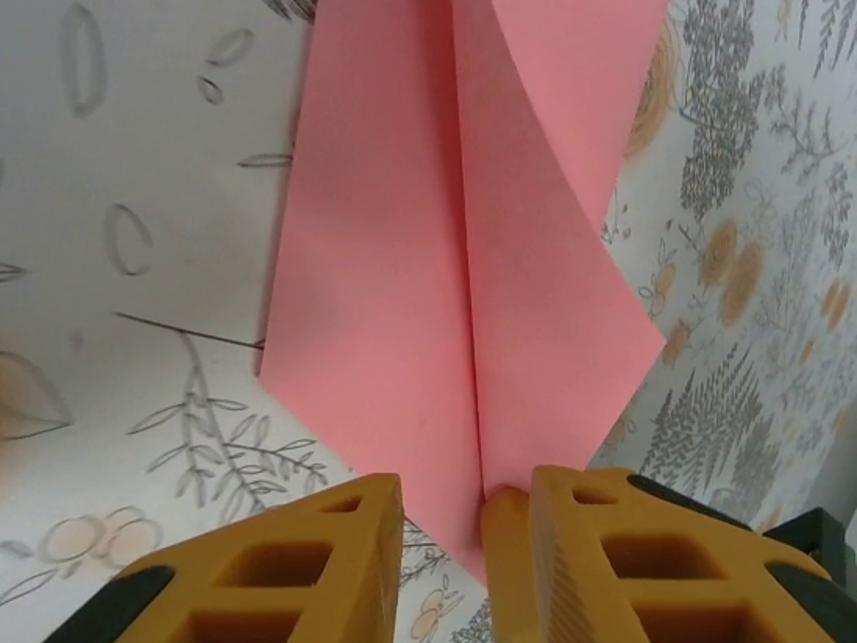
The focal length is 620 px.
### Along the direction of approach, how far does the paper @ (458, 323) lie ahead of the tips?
5.5 cm

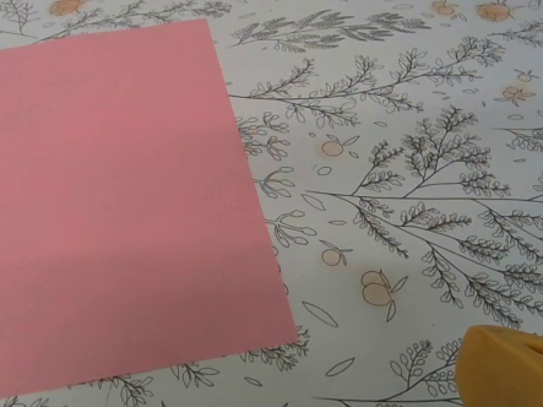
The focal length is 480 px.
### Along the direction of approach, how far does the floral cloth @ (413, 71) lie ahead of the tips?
17.3 cm

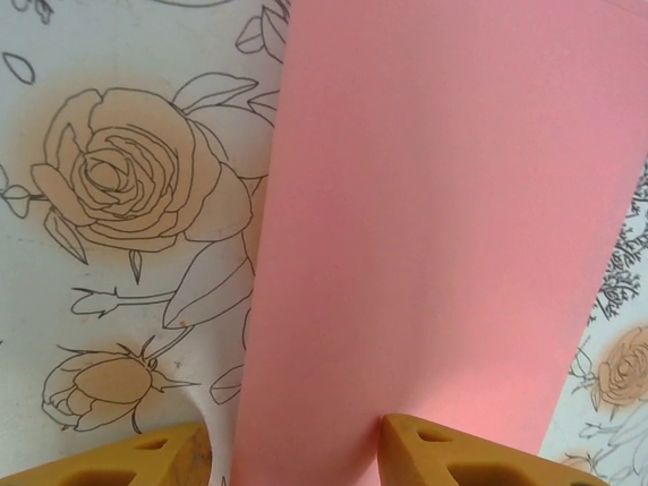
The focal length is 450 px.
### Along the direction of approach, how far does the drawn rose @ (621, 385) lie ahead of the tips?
3.6 cm

